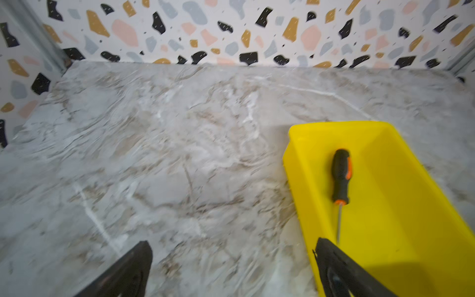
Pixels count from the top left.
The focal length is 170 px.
The image puts the yellow bin near column 408, row 238 at a depth of 245 millimetres.
The screwdriver near column 342, row 170 is located 247 millimetres from the end effector's fingertips.
Aligning the TCP with the yellow bin near column 408, row 238 requires a shift to the right.
